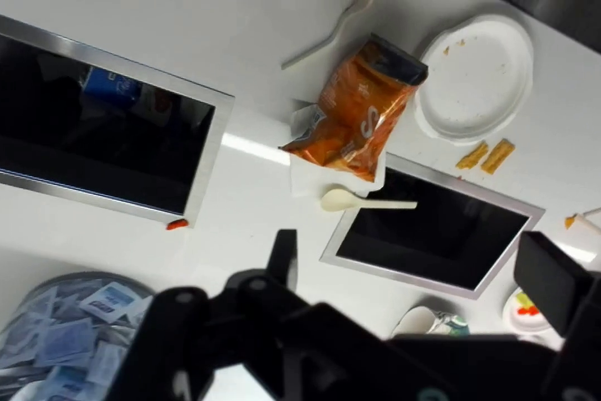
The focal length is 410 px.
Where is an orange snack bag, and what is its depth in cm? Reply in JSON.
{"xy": [376, 79], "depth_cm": 39.4}
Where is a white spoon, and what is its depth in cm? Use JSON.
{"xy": [339, 199], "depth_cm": 54.2}
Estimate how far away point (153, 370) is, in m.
0.083
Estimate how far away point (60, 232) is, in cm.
51.4
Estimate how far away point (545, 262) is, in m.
0.140
